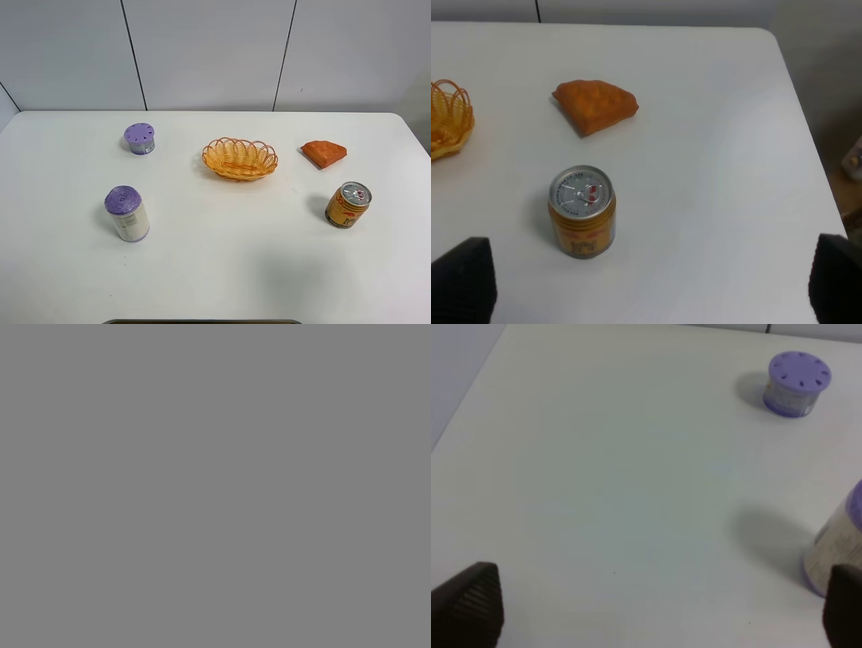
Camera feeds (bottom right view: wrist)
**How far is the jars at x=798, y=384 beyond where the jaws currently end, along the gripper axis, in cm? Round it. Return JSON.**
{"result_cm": 40}

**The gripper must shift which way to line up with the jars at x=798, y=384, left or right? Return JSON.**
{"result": "right"}

